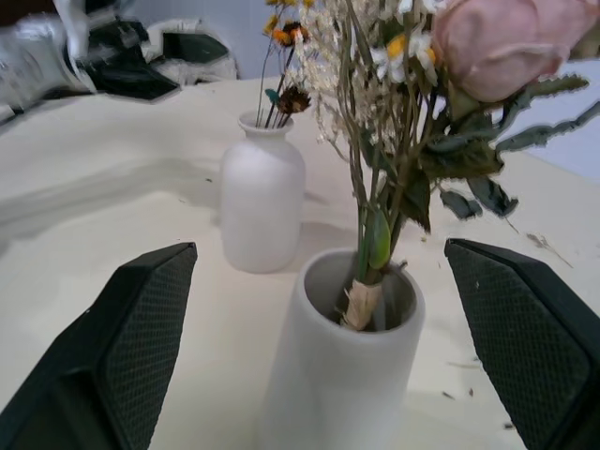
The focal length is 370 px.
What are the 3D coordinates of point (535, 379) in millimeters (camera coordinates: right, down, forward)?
(44, 28, 66)

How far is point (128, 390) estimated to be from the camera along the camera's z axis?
0.206 feet

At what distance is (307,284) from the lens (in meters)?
0.170

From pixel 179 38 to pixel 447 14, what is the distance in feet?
0.878

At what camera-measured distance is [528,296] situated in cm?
6.8

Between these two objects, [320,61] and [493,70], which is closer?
[493,70]

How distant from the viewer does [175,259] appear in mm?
83

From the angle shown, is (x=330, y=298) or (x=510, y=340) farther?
(x=330, y=298)

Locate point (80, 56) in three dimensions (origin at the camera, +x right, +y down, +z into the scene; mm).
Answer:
(-176, -137, 299)

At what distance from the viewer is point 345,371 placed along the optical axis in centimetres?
15.4

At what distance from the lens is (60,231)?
0.376 meters

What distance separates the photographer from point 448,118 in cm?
12.9

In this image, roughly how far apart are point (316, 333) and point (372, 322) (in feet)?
0.128

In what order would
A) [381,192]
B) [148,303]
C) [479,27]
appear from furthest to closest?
1. [381,192]
2. [479,27]
3. [148,303]

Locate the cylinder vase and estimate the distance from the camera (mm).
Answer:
[349,352], 148 mm

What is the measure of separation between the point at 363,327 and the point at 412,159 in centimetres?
8.6

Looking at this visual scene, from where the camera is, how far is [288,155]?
297 millimetres

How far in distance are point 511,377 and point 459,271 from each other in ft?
0.097
